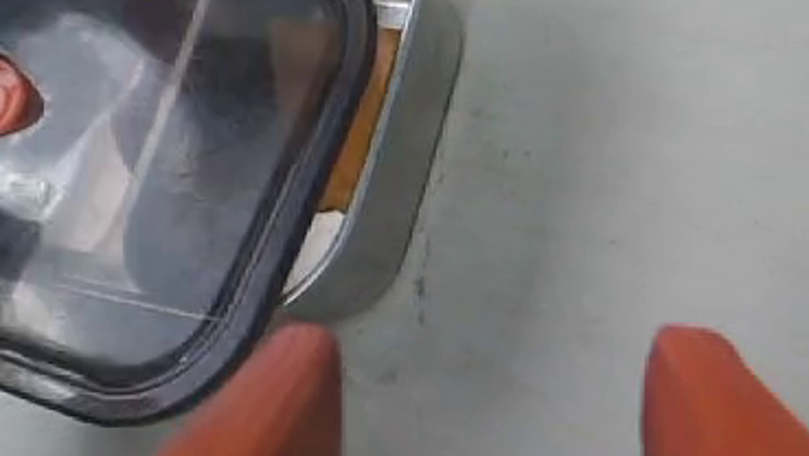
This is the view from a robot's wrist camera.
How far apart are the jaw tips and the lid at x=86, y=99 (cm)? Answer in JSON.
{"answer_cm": 21}
